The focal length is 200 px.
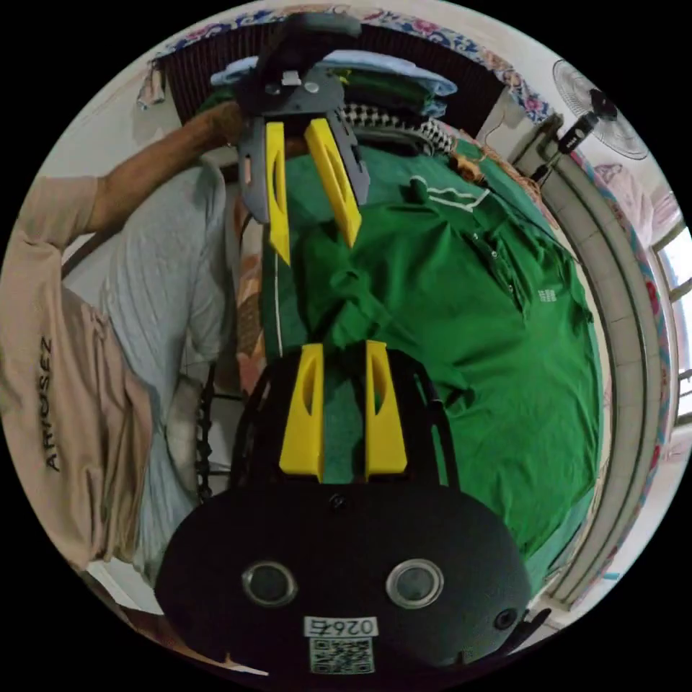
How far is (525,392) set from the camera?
240 mm

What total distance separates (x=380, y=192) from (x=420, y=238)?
122mm

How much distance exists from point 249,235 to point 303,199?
0.319 ft

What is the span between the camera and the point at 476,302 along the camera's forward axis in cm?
25.0

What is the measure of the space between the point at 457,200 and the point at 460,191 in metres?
0.08

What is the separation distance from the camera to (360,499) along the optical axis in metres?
0.05

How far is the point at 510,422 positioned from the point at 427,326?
0.644ft

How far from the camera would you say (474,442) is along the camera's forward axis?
0.22m

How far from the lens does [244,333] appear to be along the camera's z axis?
0.23 metres

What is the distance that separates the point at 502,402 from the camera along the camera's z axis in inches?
9.09

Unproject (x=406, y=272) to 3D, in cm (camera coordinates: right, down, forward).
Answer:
(7.3, -9.6, 24.1)

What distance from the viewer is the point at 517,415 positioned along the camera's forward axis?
0.23 metres

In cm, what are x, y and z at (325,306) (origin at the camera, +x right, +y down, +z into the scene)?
(-2.5, -4.5, 21.2)

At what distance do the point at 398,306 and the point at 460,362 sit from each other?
4.16 inches

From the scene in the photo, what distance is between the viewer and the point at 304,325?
0.21 meters

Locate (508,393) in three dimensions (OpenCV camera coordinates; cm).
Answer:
(23.0, 6.4, 23.4)

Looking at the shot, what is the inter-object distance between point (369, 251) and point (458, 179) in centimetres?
40.4

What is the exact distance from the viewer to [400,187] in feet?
0.98
